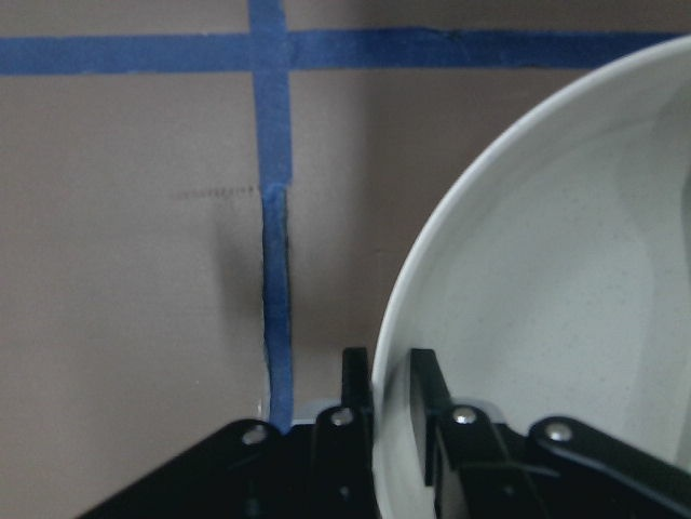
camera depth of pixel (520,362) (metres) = 0.153
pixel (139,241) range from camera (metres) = 0.154
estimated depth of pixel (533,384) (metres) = 0.155
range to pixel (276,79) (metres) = 0.142
